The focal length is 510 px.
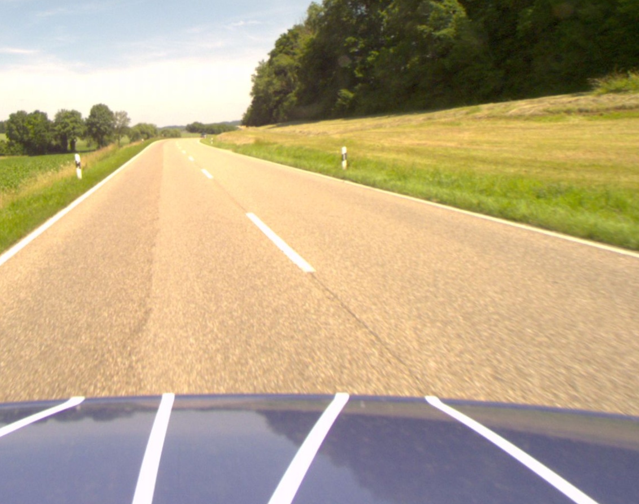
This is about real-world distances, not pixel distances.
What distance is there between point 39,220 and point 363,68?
74612 millimetres

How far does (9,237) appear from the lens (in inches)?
286

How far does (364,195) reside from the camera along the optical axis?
12.8 m

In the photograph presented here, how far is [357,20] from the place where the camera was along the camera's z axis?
73.7 meters

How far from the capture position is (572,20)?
133ft

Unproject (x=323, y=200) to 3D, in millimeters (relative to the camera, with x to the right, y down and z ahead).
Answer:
(-31, -1169, 12092)

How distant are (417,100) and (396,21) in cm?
1055

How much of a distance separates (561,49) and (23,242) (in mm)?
42883

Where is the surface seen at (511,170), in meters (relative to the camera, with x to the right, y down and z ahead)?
(4.68, -2.25, 15.19)

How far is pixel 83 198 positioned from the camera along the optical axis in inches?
488

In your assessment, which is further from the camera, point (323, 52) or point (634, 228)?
point (323, 52)

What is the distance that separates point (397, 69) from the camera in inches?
2335

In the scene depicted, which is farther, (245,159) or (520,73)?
(520,73)

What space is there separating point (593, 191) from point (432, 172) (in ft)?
18.0

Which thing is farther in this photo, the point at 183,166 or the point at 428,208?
the point at 183,166

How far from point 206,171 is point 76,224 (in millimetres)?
11544

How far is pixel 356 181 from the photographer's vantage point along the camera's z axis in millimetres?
15209

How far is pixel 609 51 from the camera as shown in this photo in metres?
38.9

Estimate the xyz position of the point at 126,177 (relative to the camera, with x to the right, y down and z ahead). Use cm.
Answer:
(-718, -260, 1816)

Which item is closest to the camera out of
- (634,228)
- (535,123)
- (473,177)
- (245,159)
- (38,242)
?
(38,242)

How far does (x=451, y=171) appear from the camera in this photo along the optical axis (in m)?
16.4

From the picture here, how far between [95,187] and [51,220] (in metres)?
5.99

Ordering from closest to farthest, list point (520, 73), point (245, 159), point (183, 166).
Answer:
point (183, 166)
point (245, 159)
point (520, 73)
